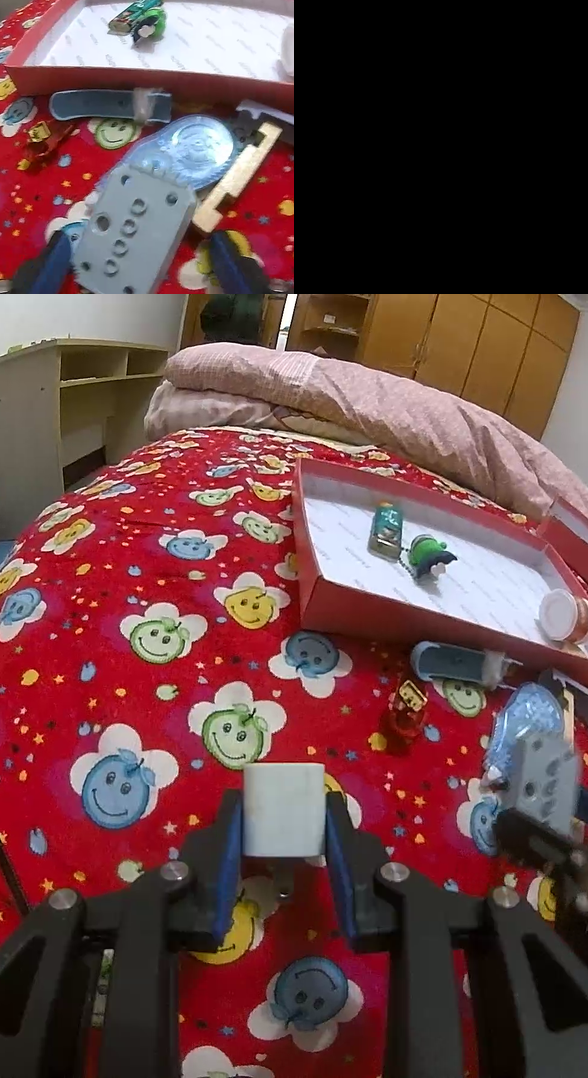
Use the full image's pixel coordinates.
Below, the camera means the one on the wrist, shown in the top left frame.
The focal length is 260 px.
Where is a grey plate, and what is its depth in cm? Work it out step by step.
Position in the image: (134, 240)
Edges: (90, 213), (175, 253)
Span in pixels = sqrt((175 - 90)**2 + (253 - 213)**2) = 94 px
Actual span ~ 4.4 cm
Depth = focal length * actual span / span in pixels = 260 * 4.4 / 94 = 12.2 cm
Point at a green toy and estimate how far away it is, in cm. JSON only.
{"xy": [151, 25], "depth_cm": 18.5}
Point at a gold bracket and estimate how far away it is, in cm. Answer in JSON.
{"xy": [240, 174], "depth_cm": 12.4}
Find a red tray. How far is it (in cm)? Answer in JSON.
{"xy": [225, 86], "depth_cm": 13.6}
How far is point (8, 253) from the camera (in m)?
0.129
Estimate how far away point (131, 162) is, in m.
0.130
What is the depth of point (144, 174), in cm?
12.1
